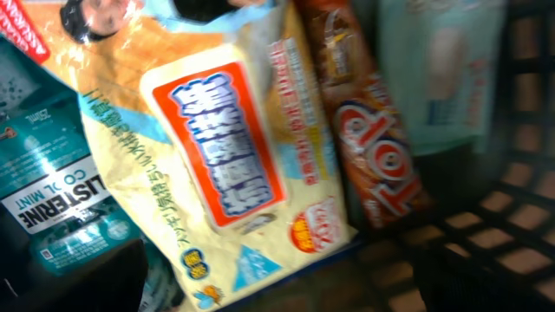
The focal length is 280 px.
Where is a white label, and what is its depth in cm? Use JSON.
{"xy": [53, 200], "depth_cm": 15.2}
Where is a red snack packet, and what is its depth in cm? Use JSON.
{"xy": [362, 113], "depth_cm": 18.1}
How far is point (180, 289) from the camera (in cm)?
18.8
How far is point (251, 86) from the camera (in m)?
0.136
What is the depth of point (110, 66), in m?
0.113
